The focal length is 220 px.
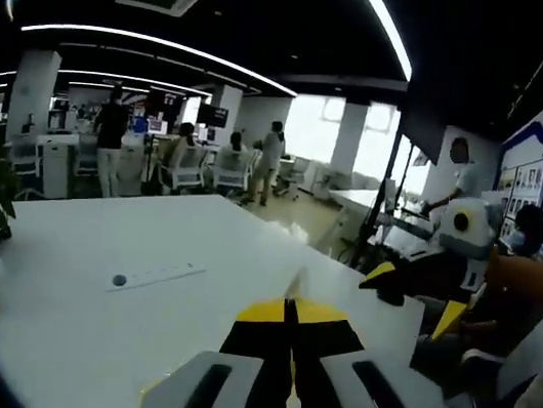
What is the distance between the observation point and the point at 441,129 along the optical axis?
79.7 cm

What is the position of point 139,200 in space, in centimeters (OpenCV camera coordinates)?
(-63.0, -1.2, 89.6)

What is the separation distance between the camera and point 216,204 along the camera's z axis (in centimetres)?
111.1

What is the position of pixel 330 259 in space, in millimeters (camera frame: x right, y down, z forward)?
(222, 214, 786)

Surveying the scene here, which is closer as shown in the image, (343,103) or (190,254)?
(190,254)

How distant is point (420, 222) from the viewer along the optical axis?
56.01 inches

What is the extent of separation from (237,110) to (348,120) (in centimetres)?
347.9

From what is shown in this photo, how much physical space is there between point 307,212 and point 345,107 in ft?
9.517

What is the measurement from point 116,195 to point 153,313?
271.2 cm

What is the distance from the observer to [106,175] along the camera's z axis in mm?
2123

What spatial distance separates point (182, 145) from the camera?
237.3cm

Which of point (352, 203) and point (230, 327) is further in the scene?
point (352, 203)

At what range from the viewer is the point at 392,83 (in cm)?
304.8

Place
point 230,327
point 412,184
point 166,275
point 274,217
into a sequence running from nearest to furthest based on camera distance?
point 230,327
point 166,275
point 274,217
point 412,184

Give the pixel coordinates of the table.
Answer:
[80, 340]

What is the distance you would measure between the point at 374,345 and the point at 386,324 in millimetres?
105

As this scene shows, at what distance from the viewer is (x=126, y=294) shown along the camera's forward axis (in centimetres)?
38.5

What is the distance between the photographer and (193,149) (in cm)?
246.3
